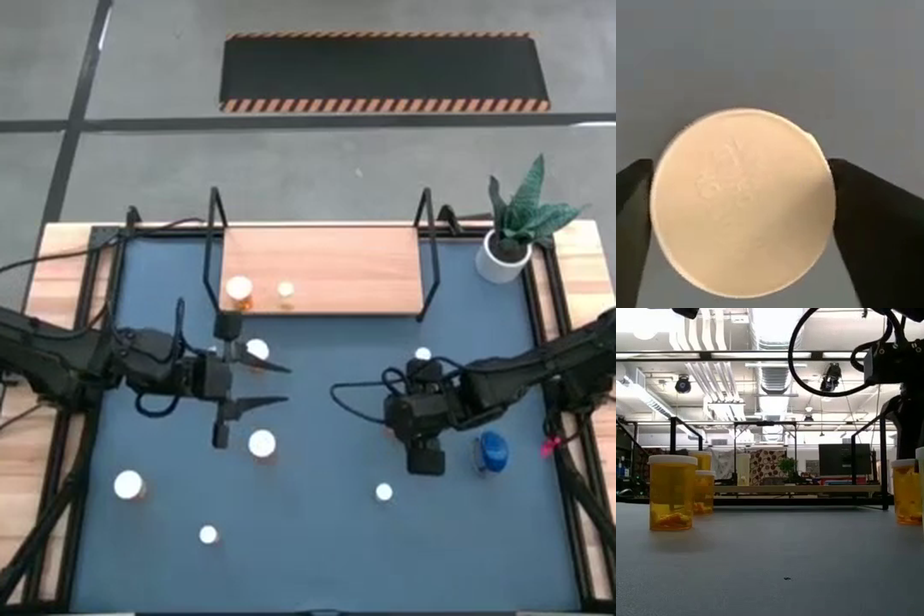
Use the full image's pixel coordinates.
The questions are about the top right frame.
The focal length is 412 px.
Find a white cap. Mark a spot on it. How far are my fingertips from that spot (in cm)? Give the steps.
Where the fingertips would meet: at (752, 180), depth ~ 10.9 cm
White cap: at (743, 201), depth ~ 9.4 cm
Forward = object depth - fingertip depth = 9.4 - 10.9 = -1.5 cm
Right of the fingertips ~ -0.3 cm
Down from the fingertips ~ 0.2 cm
Distance = sqrt(forward**2 + right**2 + down**2) = sqrt((-1.5)**2 + (-0.3)**2 + 0.2**2) = 1.5 cm
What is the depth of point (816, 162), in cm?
9.6
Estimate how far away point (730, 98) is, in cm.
16.1
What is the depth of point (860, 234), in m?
0.089
